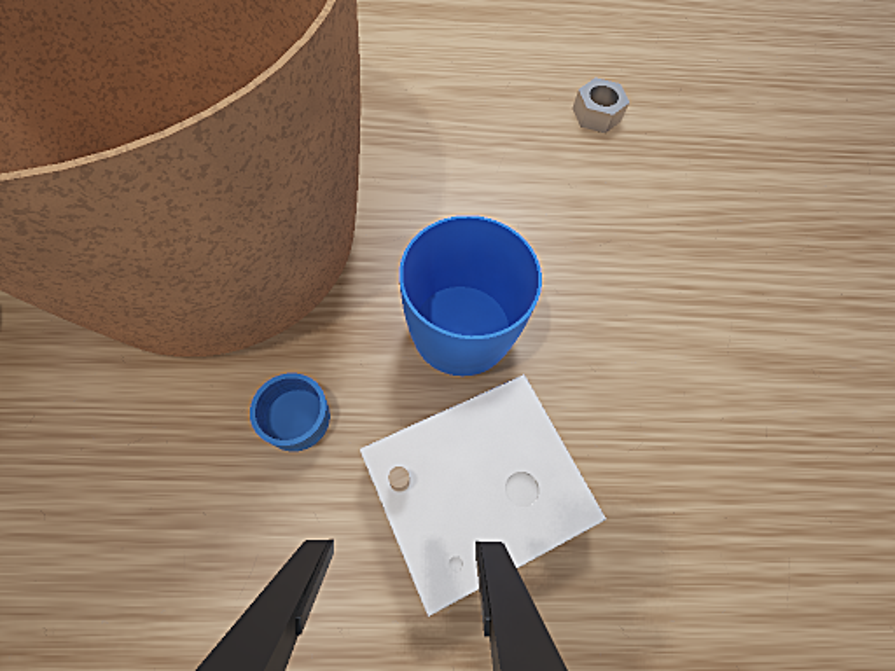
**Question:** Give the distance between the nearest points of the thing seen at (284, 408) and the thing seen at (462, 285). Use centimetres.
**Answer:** 6 centimeters

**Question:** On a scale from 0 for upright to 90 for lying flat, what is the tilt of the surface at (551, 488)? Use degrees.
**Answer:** 90°

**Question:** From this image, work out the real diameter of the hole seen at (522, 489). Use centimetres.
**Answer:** 2 centimeters

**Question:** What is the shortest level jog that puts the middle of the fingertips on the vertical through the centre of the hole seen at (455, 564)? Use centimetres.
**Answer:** 2 centimeters

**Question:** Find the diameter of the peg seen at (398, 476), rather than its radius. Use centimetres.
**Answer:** 1 centimeter

